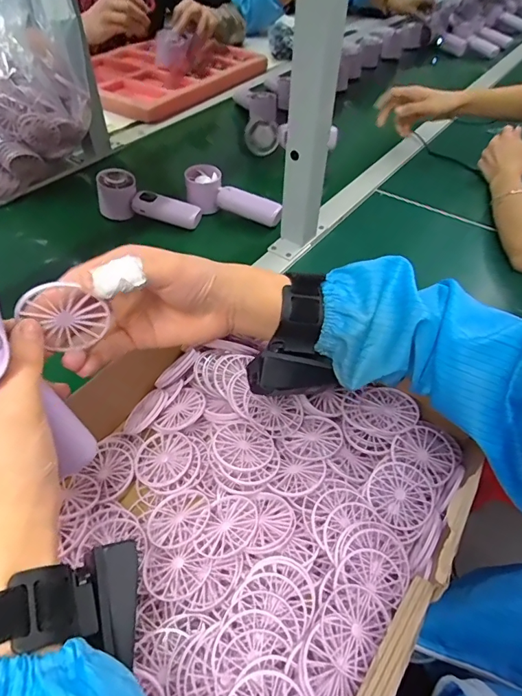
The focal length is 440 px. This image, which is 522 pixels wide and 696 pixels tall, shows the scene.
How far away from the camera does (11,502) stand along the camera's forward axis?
8.66 inches

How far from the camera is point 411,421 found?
378 mm

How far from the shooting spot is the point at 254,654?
0.889ft

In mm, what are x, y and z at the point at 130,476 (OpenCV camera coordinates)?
(-112, 110, 377)

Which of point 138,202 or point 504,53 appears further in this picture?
point 504,53

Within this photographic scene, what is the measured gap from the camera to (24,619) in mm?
203

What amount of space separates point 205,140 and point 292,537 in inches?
40.87

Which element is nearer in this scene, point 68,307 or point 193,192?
point 68,307

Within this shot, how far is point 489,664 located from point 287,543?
0.155m

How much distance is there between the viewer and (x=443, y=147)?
844 millimetres

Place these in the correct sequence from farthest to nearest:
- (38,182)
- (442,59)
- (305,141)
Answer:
1. (442,59)
2. (38,182)
3. (305,141)

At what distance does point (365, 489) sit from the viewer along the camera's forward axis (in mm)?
349

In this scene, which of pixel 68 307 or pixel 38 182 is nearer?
pixel 68 307

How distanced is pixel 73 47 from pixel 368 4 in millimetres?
1272

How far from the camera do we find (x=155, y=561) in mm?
324

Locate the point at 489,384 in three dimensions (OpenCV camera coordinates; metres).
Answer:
(0.157, 0.025, 0.301)

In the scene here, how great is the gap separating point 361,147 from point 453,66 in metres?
0.797

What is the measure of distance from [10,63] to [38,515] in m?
0.625

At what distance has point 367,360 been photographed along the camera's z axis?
1.083 feet

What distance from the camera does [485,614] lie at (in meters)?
0.294

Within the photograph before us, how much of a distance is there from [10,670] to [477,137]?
1019mm

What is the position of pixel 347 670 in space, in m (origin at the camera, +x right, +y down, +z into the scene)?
(0.053, 0.195, 0.266)

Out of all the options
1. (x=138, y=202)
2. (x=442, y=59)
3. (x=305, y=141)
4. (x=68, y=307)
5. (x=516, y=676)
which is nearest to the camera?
(x=68, y=307)
